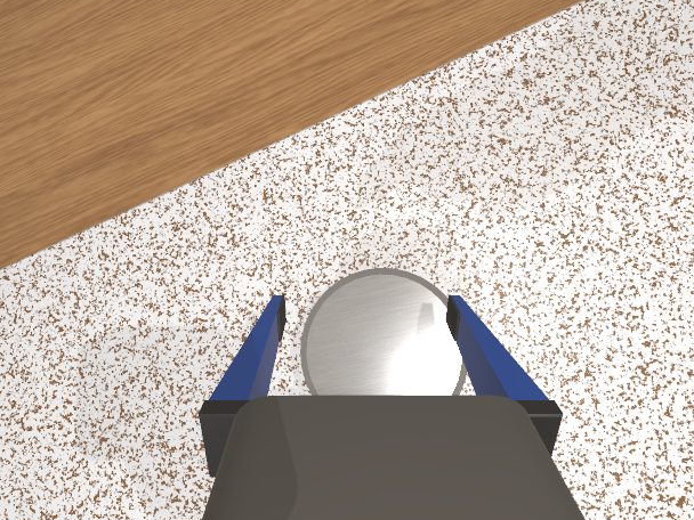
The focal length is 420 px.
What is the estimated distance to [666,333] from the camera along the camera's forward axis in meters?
0.229

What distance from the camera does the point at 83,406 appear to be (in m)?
0.256

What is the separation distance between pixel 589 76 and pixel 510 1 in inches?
34.06

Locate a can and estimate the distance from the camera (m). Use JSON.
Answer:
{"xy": [381, 339], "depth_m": 0.210}

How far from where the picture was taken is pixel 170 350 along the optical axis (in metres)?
0.256

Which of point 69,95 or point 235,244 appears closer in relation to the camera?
point 235,244

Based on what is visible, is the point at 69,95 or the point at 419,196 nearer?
the point at 419,196

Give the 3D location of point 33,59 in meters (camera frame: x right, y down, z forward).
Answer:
(-0.789, -0.504, 1.056)

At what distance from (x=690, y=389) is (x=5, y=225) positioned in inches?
49.59

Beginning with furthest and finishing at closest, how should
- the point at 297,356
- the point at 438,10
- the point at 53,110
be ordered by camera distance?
the point at 53,110
the point at 438,10
the point at 297,356

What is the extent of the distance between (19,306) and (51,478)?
10.8 cm

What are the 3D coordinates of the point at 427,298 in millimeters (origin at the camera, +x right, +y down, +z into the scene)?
(40, 19, 210)

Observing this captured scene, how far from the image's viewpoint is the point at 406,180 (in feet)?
0.844

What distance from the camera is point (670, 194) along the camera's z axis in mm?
240

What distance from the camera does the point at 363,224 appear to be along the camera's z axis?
256mm

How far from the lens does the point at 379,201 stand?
0.844ft

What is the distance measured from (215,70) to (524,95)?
921 millimetres

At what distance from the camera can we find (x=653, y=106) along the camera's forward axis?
9.80 inches
